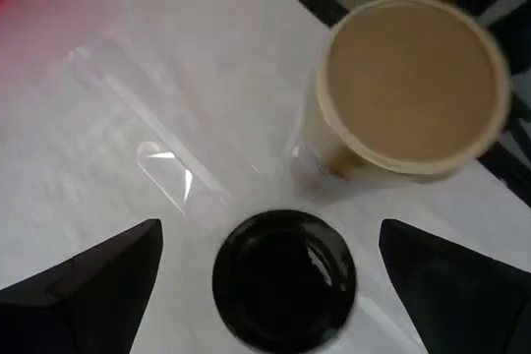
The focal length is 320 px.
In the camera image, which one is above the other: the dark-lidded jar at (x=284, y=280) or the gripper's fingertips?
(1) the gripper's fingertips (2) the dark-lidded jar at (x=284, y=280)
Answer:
(1)
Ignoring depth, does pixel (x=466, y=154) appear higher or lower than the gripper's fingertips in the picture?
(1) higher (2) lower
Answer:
(1)
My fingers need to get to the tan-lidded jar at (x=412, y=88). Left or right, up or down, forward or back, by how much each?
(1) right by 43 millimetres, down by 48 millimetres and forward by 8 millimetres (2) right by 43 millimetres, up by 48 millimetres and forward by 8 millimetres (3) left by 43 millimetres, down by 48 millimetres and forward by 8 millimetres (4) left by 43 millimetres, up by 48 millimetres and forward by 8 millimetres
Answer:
(2)
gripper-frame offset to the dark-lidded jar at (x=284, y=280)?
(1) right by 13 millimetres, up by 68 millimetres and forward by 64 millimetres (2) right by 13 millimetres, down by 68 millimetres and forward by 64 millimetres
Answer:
(2)
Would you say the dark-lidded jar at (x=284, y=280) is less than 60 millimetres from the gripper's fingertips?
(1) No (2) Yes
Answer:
(1)
